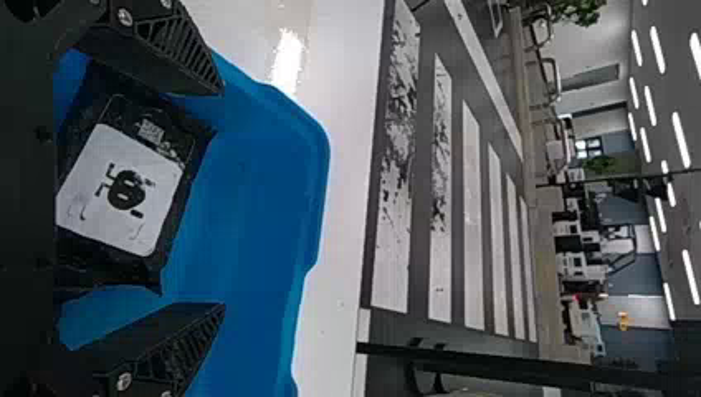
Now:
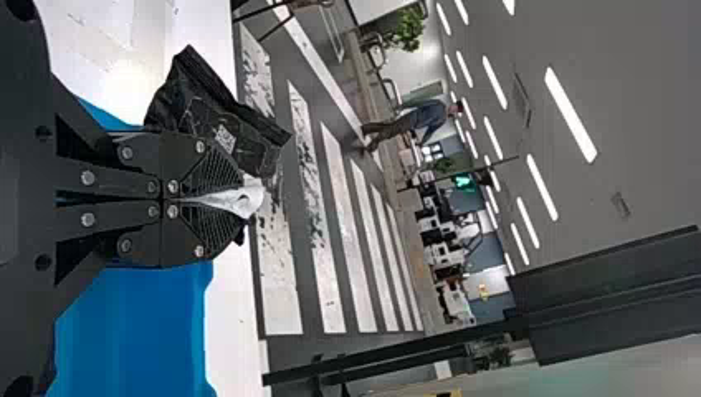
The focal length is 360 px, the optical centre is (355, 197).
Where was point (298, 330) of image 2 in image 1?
[402, 308]
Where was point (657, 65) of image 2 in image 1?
out of view
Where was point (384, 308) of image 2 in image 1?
[496, 308]
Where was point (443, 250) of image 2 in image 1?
[580, 261]
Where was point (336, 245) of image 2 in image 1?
[457, 232]
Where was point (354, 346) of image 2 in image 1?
[456, 339]
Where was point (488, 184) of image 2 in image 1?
[659, 196]
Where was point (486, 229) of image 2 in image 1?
[644, 248]
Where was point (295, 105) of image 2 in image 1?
[439, 80]
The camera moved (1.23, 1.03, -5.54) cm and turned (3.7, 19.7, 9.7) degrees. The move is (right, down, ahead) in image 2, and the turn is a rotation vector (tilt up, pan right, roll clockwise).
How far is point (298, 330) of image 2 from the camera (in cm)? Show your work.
In image 1: (402, 308)
Lens distortion: small
With the camera's turn undone = (402, 308) rotated by (-3.7, -19.7, -9.7) degrees = (298, 336)
Parallax in y = 336 − 330 = 6 px, too small to triangulate
Estimated depth ≈ 212.1 cm
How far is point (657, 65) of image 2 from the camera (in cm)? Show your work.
In image 1: out of view, so can't triangulate
Estimated depth ≈ 262.6 cm
